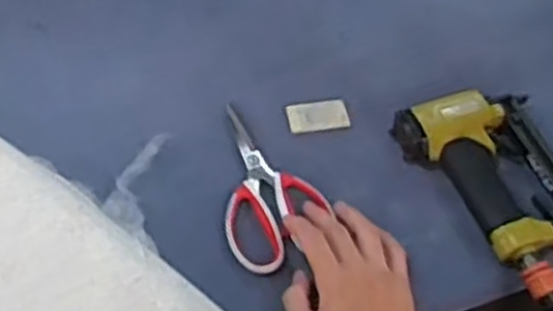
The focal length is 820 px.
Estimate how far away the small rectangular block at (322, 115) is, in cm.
86.3
